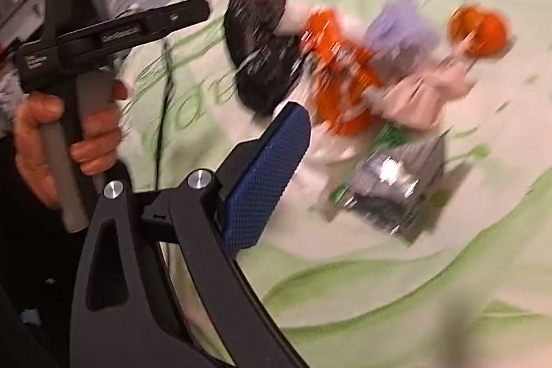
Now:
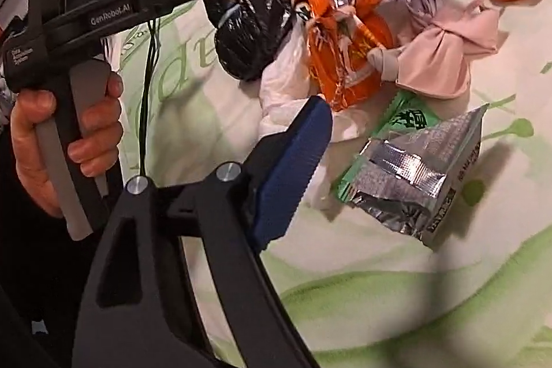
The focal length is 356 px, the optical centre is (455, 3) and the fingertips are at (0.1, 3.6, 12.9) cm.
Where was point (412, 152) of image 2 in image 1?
[391, 159]
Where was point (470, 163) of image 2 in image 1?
[438, 175]
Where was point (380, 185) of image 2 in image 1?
[367, 188]
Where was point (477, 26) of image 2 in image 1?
[448, 76]
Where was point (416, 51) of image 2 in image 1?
[399, 93]
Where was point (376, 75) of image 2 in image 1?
[368, 111]
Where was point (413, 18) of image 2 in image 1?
[399, 69]
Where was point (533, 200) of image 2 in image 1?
[486, 203]
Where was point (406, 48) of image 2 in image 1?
[390, 90]
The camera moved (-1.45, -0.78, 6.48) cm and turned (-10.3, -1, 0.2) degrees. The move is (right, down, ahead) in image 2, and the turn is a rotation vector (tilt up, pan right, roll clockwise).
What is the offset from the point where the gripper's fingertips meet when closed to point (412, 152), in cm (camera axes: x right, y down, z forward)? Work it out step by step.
Same point in image 1: (391, 159)
Lens distortion: too large to triangulate
Estimated depth ≈ 15.0 cm
Right of the camera ≈ -2.0 cm
Down from the camera ≈ 6.8 cm
From the fingertips = (right, down, depth) − fingertips = (-2.0, 6.8, 15.0) − (0.1, 3.6, 12.9) = (-2.1, 3.2, 2.1) cm
Would the fingertips close on that exact spot? no
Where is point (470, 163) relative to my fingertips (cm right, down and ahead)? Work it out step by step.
Same point in image 1: (438, 175)
Lens distortion: too large to triangulate
Estimated depth ≈ 16.6 cm
Right of the camera ≈ 0.8 cm
Down from the camera ≈ 8.1 cm
From the fingertips = (right, down, depth) − fingertips = (0.8, 8.1, 16.6) − (0.1, 3.6, 12.9) = (0.7, 4.5, 3.7) cm
Would the fingertips close on that exact spot? no
